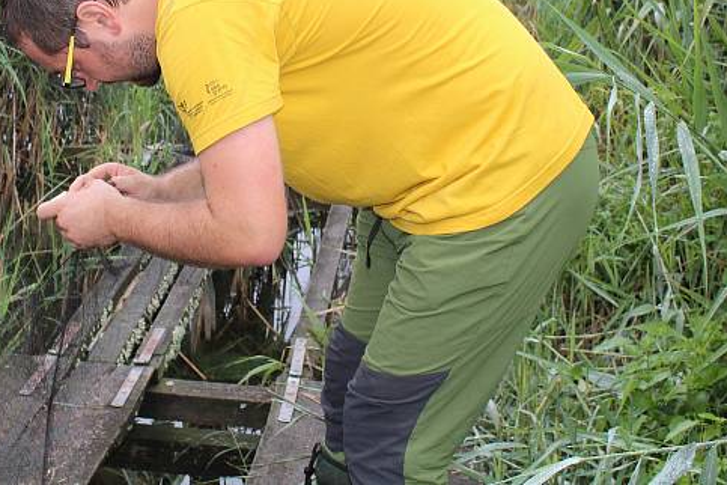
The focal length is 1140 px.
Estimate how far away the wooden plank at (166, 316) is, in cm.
373.2
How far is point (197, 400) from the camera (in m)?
3.20
